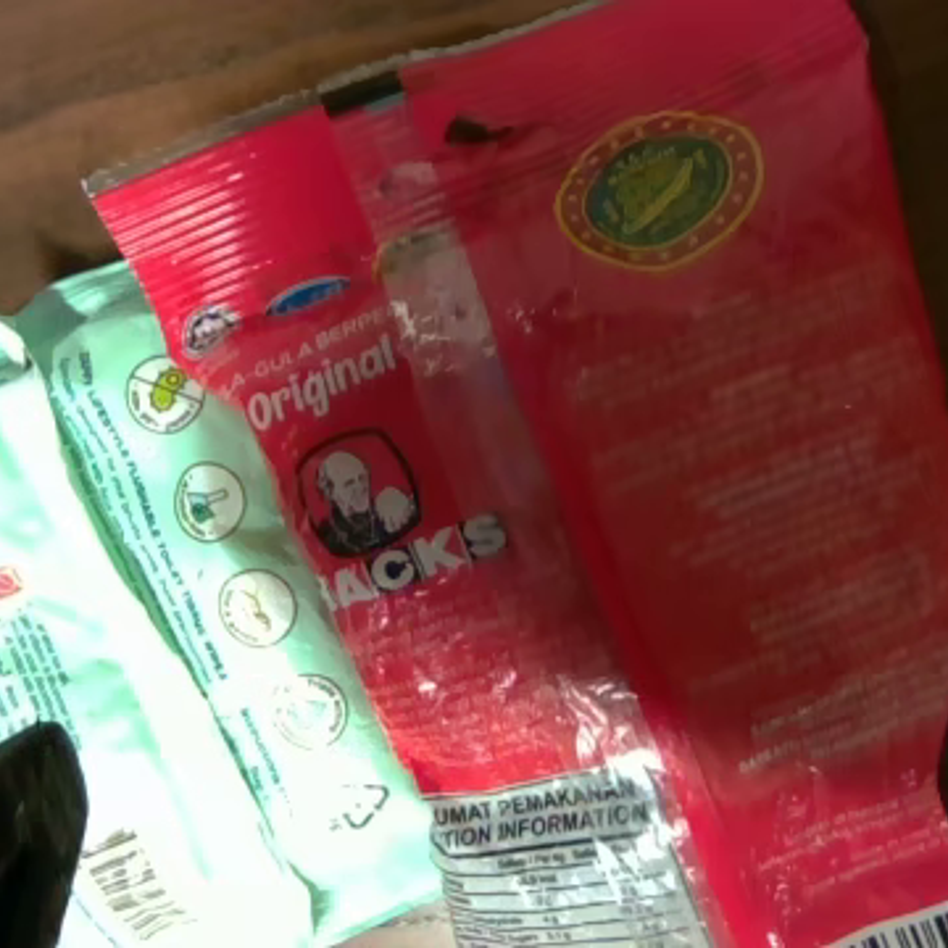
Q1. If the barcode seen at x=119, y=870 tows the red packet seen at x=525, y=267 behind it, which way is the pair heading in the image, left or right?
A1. Left.

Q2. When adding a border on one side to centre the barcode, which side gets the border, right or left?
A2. Left.

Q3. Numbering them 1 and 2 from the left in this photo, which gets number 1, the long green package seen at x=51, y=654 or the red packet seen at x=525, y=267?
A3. The long green package.

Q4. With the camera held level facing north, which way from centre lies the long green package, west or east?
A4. West.

